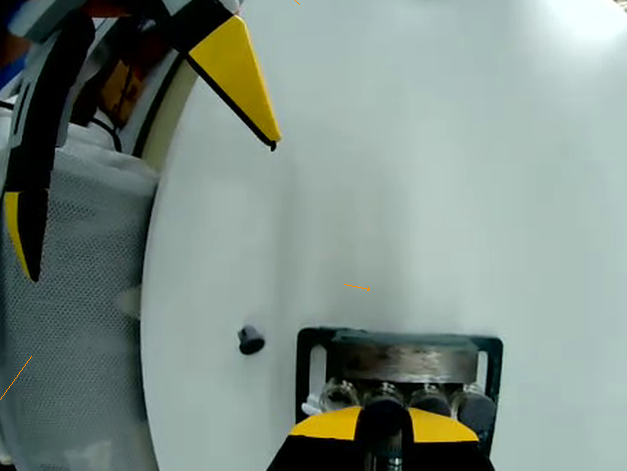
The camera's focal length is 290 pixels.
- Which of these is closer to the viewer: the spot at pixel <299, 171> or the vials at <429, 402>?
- the vials at <429, 402>
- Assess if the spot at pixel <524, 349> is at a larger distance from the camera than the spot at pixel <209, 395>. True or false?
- false
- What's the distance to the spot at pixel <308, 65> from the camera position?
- ~257 mm
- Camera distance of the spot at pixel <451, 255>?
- ~181 mm
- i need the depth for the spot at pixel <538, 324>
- ~152 mm
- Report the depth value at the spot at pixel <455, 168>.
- ~196 mm
